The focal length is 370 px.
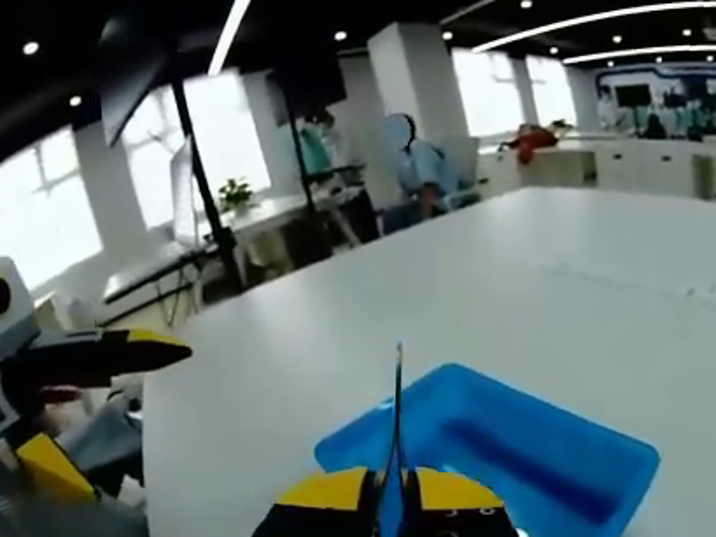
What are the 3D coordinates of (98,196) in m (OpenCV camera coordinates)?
(-2.964, -0.854, 3.425)

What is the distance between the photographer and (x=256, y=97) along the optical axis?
13.230 ft

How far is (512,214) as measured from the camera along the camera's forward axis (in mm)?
821

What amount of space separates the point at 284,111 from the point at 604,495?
77.91 inches

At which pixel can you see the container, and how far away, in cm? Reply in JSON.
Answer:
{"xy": [555, 453], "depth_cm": 18.1}

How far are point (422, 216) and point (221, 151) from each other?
9.348 ft

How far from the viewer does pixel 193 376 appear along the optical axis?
0.453 meters

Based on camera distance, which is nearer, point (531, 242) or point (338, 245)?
point (531, 242)

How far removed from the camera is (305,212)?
2.121 m

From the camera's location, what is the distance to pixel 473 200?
7.345 ft

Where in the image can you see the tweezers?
[398,392]

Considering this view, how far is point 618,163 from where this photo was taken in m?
2.021

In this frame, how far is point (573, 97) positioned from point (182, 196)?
6.804 meters

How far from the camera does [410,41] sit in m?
3.357

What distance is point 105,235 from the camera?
11.576 ft

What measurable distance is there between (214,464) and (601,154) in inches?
110.21

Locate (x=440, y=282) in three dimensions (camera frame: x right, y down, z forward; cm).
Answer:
(12.3, 2.1, 54.4)

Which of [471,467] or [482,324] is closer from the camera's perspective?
[471,467]
